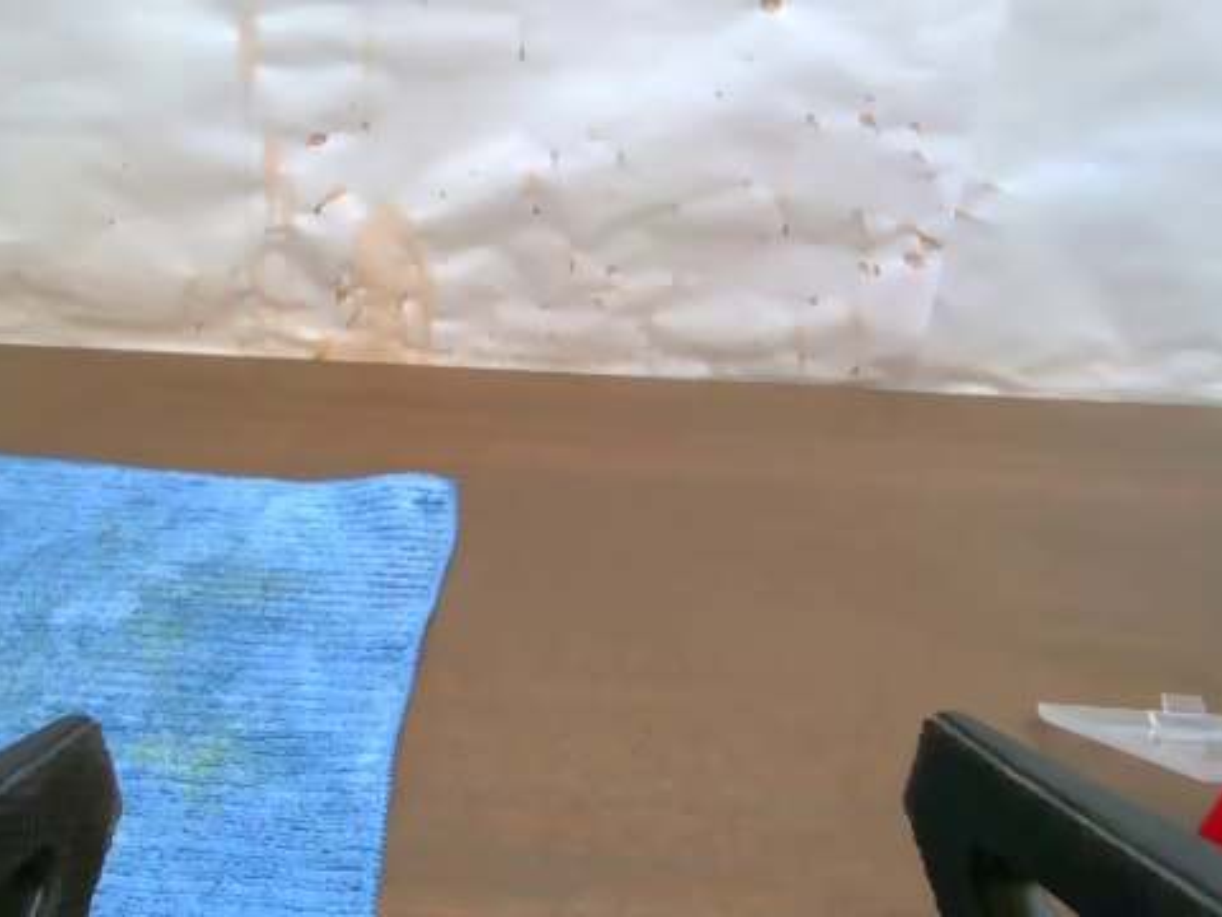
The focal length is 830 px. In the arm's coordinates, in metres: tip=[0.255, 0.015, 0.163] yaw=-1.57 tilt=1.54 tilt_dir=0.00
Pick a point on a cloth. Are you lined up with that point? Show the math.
Cloth: at (80, 648)
Spot straight below the gripper: below the image
Gap right in the image ≈ -0.178 m
Gap up in the image ≈ 0.184 m
Image right, in the arm's axes = (cos(yaw), sin(yaw)) = (cos(-1.57), sin(-1.57)) = (0.001, -1.000)
Image up, in the arm's axes = (-sin(yaw), cos(yaw)) = (1.000, 0.001)
Move = gap right * image right + gap up * image up = -0.178 * (0.001, -1.000) + 0.184 * (1.000, 0.001) = (0.184, 0.178) m
Target = tip + move = (0.255, 0.015) + (0.184, 0.178) = (0.439, 0.193) m
Distance to move = sqrt(0.184^2 + 0.178^2) = 0.256 m
Lined up (within 0.02 m)? 0.256 >= 0.02, so no
